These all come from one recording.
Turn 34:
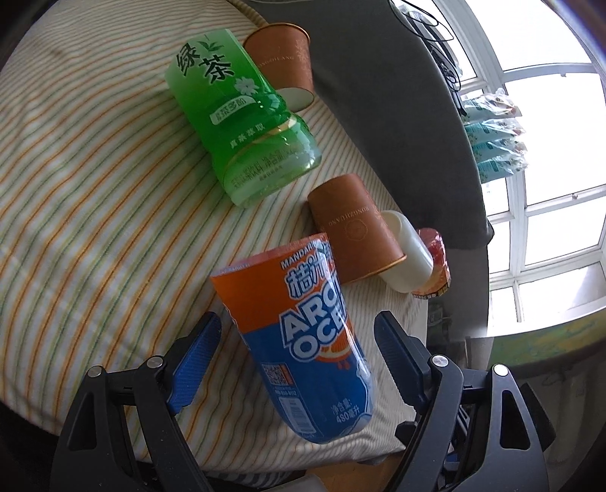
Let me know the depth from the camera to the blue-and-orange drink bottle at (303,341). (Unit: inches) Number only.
3.8
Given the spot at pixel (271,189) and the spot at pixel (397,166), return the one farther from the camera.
spot at pixel (397,166)
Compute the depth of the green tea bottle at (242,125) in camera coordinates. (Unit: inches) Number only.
4.1
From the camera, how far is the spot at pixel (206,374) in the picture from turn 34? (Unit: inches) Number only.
4.3
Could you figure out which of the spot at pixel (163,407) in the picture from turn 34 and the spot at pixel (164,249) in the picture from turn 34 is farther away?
spot at pixel (164,249) in the picture from turn 34
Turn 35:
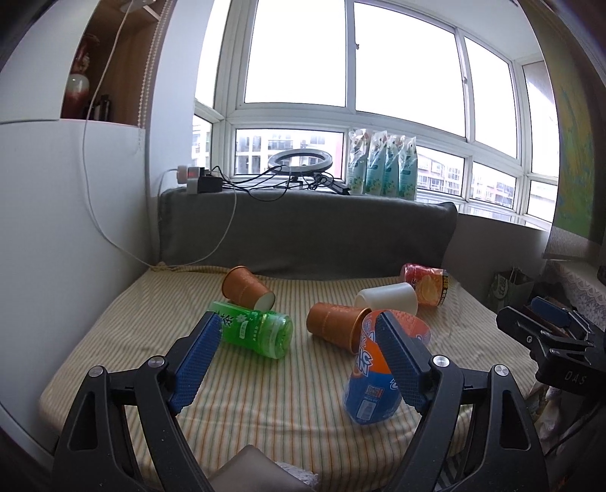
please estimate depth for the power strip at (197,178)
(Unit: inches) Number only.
20.8
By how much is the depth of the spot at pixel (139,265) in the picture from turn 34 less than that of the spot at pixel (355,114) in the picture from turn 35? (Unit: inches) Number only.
40.3
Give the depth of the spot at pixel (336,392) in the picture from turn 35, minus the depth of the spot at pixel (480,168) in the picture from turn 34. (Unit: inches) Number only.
-9.1
